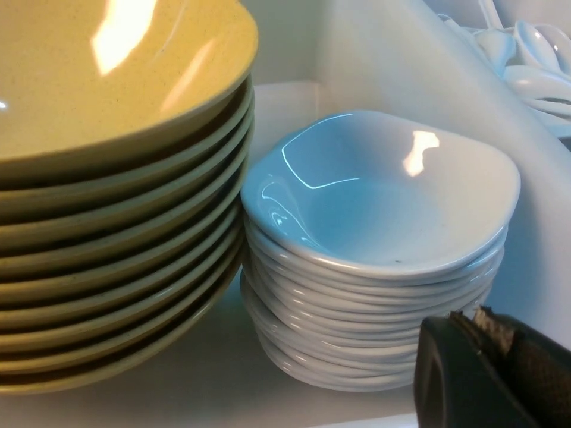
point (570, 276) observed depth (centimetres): 25.7
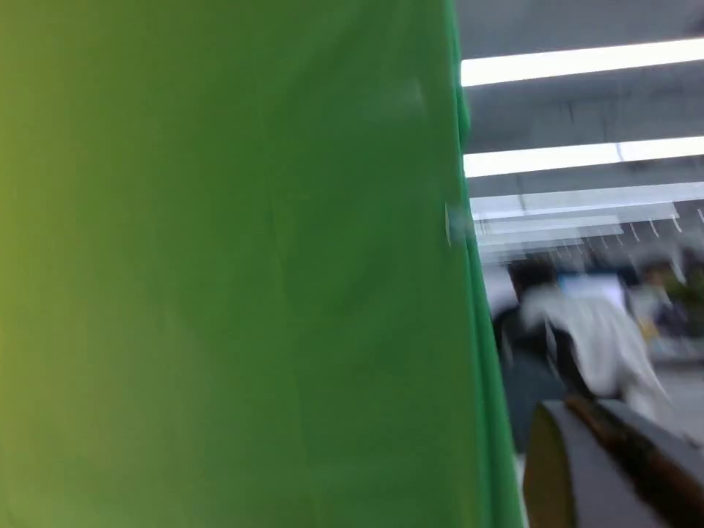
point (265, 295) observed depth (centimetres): 58.1
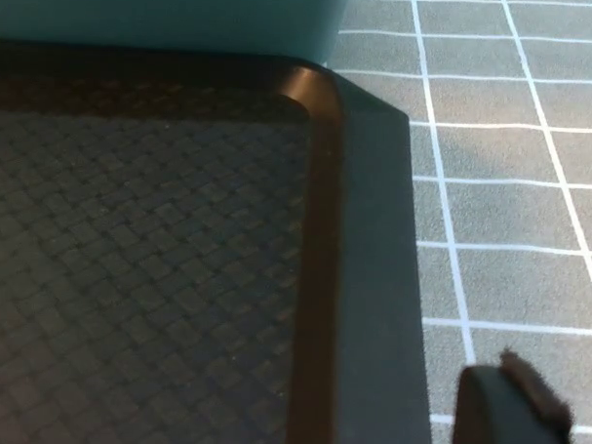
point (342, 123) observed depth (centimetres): 34.0
